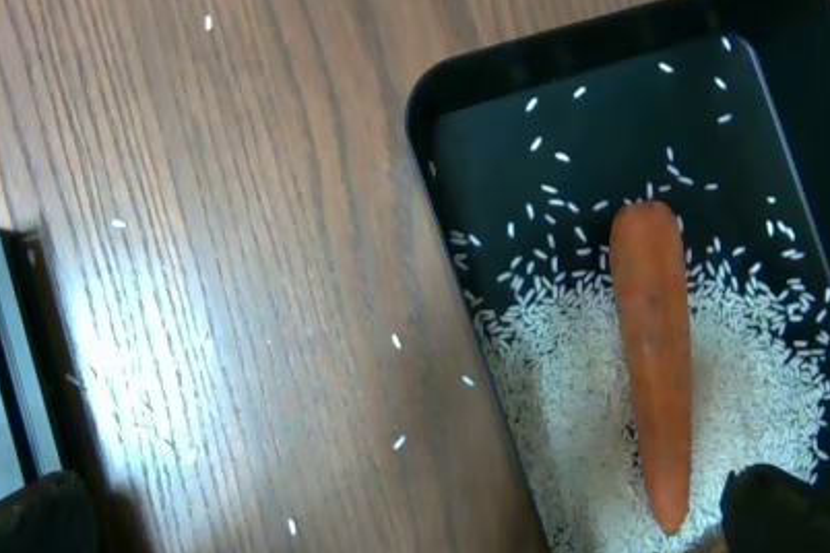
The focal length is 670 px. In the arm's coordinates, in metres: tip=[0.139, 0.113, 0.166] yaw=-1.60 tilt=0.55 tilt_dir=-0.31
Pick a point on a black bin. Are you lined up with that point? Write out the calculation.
Black bin: pixel (459, 102)
Going straight down, the gripper lands at: (334, 381)
Error right in the picture ≈ 0.048 m
Error up in the picture ≈ 0.113 m
Picture right, in the arm's axes = (cos(yaw), sin(yaw)) = (cos(-1.60), sin(-1.60)) = (-0.029, -1.000)
Picture up, in the arm's axes = (-sin(yaw), cos(yaw)) = (1.000, -0.029)
Move = error right · picture right + error up · picture up = 0.048 · (-0.029, -1.000) + 0.113 · (1.000, -0.029) = (0.112, -0.051) m
Target = tip + move = (0.139, 0.113) + (0.112, -0.051) = (0.251, 0.062) m
Distance to move = √(0.112² + (-0.051)²) = 0.123 m
Lined up (within 0.02 m)? 0.123 ≥ 0.02, so no
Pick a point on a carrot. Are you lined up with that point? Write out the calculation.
Carrot: pixel (655, 370)
Going straight down, the gripper lands at: (334, 381)
Error right in the picture ≈ 0.122 m
Error up in the picture ≈ 0.007 m
Picture right, in the arm's axes = (cos(yaw), sin(yaw)) = (cos(-1.60), sin(-1.60)) = (-0.029, -1.000)
Picture up, in the arm's axes = (-sin(yaw), cos(yaw)) = (1.000, -0.029)
Move = error right · picture right + error up · picture up = 0.122 · (-0.029, -1.000) + 0.007 · (1.000, -0.029) = (0.003, -0.122) m
Target = tip + move = (0.139, 0.113) + (0.003, -0.122) = (0.142, -0.009) m
Distance to move = √(0.003² + (-0.122)²) = 0.122 m
Lined up (within 0.02 m)? 0.122 ≥ 0.02, so no
